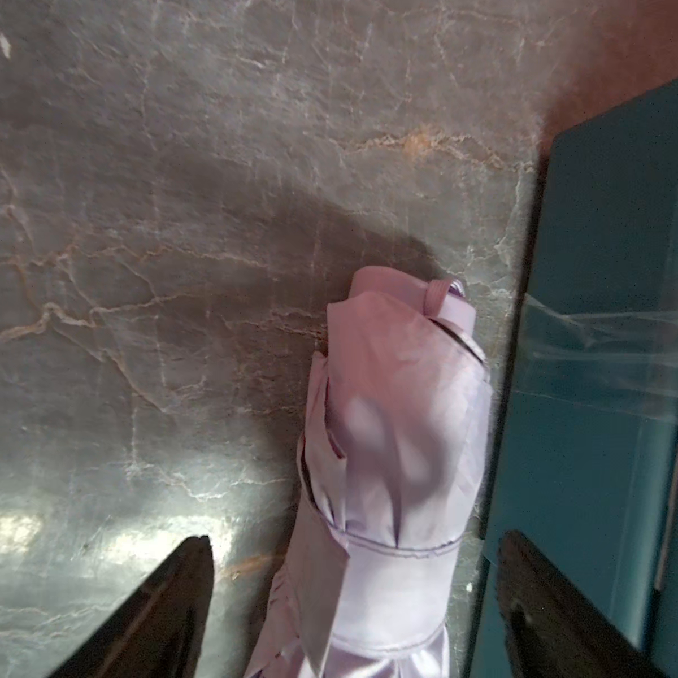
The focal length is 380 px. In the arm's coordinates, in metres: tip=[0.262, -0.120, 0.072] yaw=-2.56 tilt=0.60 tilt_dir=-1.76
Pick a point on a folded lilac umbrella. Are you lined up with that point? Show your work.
Folded lilac umbrella: at (400, 446)
Spot straight below the gripper: (328, 519)
Error right in the picture ≈ 0.017 m
Error up in the picture ≈ 0.021 m
Picture right, in the arm's axes = (cos(yaw), sin(yaw)) = (cos(-2.56), sin(-2.56)) = (-0.836, -0.549)
Picture up, in the arm's axes = (-sin(yaw), cos(yaw)) = (0.549, -0.836)
Move = error right × picture right + error up × picture up = 0.017 × (-0.836, -0.549) + 0.021 × (0.549, -0.836) = (-0.003, -0.027) m
Goal = tip + move = (0.262, -0.120) + (-0.003, -0.027) = (0.259, -0.147) m
Distance to move = √((-0.003)² + (-0.027)²) = 0.027 m
Lined up (within 0.02 m)? 0.027 ≥ 0.02, so no
